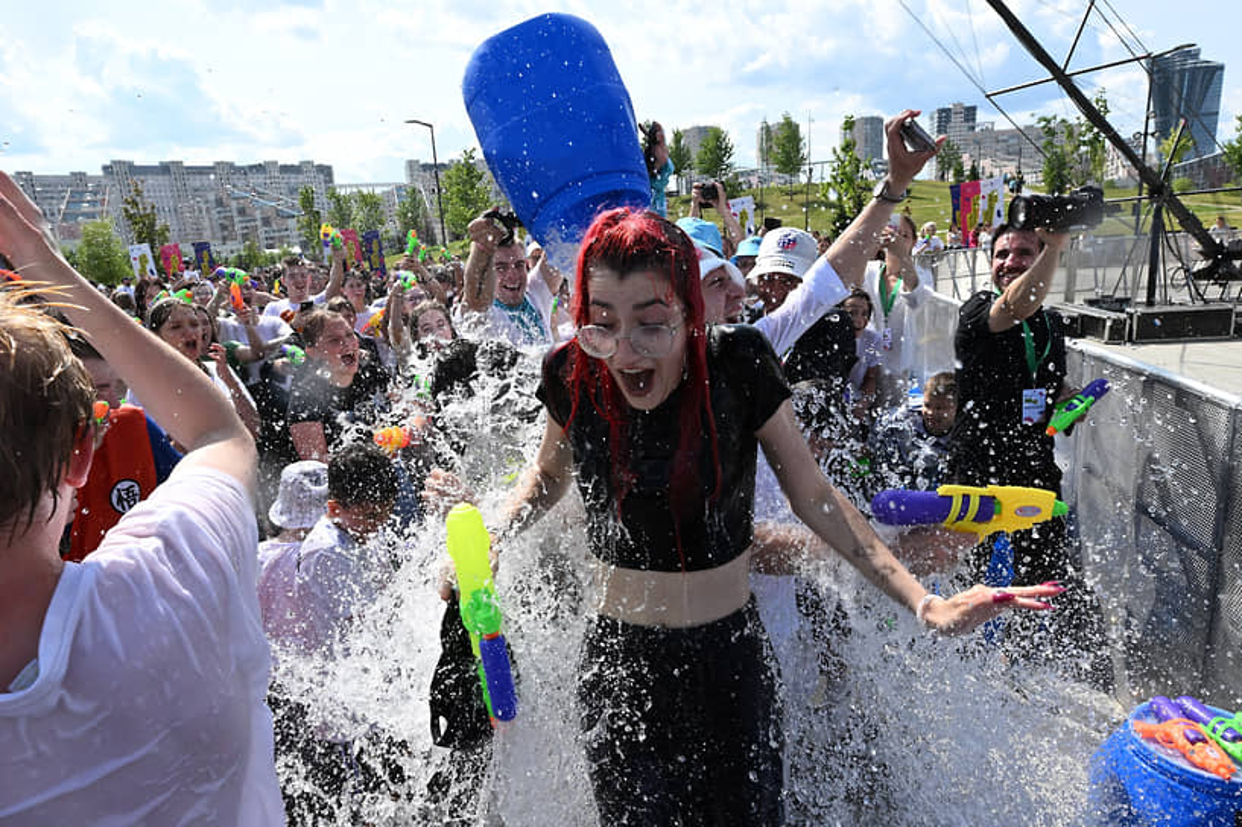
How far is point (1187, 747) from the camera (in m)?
2.223
